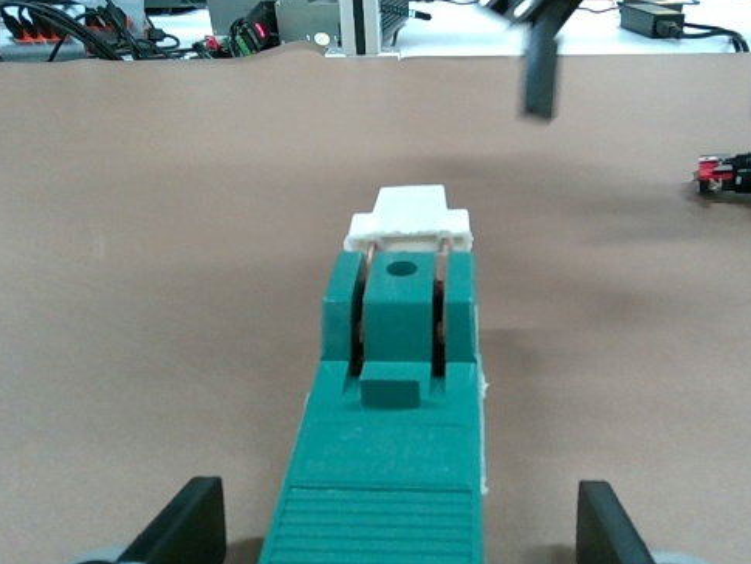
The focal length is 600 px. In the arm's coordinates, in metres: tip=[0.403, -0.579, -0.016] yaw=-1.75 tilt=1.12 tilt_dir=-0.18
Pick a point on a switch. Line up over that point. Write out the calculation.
Switch: at (395, 436)
Where the gripper would land: (400, 514)
Offset right in the image ≈ 0.001 m
Offset up in the image ≈ -0.010 m, after correcting for the viewing angle (in raw pixels, the point is above the landing spot)
Image right, in the arm's axes = (cos(yaw), sin(yaw)) = (cos(-1.75), sin(-1.75)) = (-0.178, -0.984)
Image up, in the arm's axes = (-sin(yaw), cos(yaw)) = (0.984, -0.178)
Move = offset right * image right + offset up * image up = 0.001 * (-0.178, -0.984) + (-0.010) * (0.984, -0.178) = (-0.010, 0.001) m
New position = tip + move = (0.403, -0.579) + (-0.010, 0.001) = (0.393, -0.578) m
Distance to move = sqrt((-0.010)^2 + 0.001^2) = 0.010 m
Lined up to begin with (within 0.02 m)? 0.010 < 0.02, so yes
